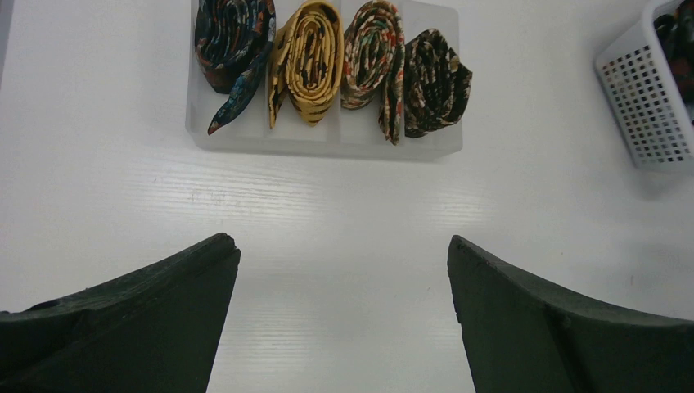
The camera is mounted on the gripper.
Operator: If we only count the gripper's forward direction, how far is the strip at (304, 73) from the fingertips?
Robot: Approximately 23.7 cm.
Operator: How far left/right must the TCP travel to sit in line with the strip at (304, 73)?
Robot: Left 4.5 cm.
